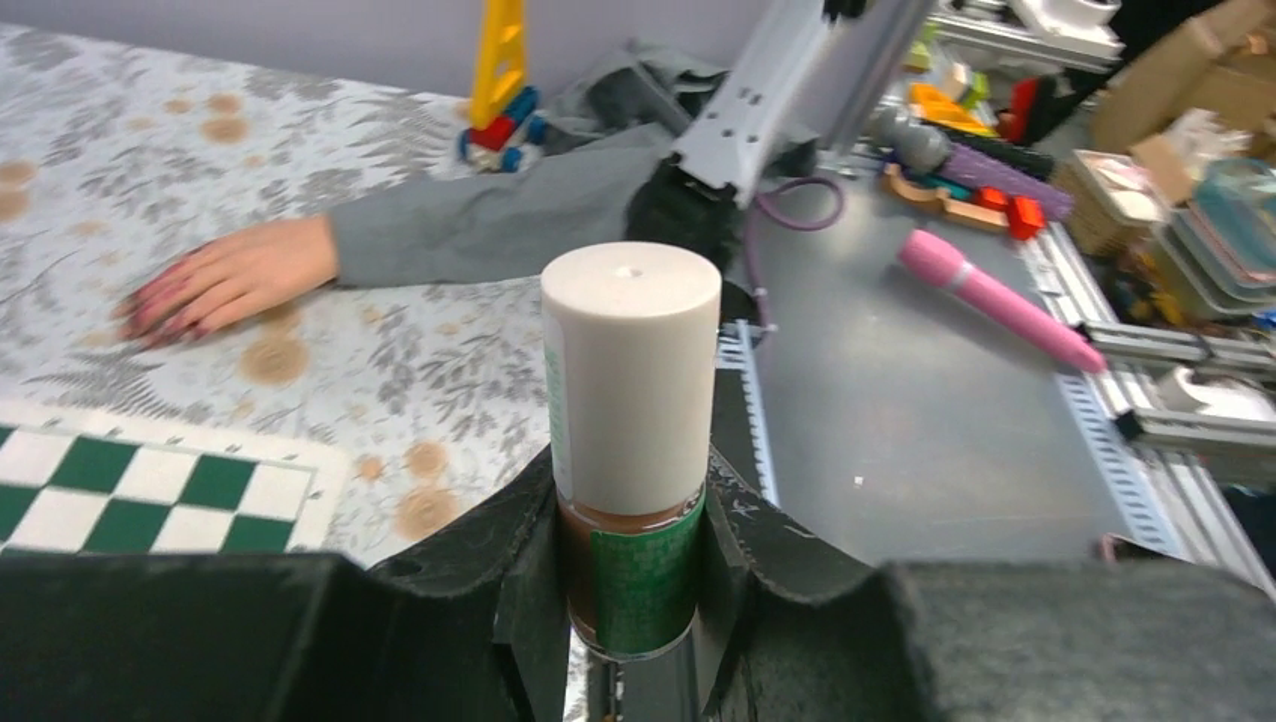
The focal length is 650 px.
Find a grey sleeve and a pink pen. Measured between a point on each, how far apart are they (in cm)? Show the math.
Grey sleeve: at (480, 229), depth: about 56.5 cm
Pink pen: at (932, 259), depth: about 66.4 cm
Difference in the image plane: about 44.0 cm
Depth difference = 66.4 - 56.5 = 9.9 cm
Distance = sqrt(difference in the image plane^2 + depth difference^2) = sqrt(44.0^2 + 9.9^2) = 45.1 cm
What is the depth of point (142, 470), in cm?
41.5
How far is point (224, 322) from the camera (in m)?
0.47
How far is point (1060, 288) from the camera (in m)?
0.75
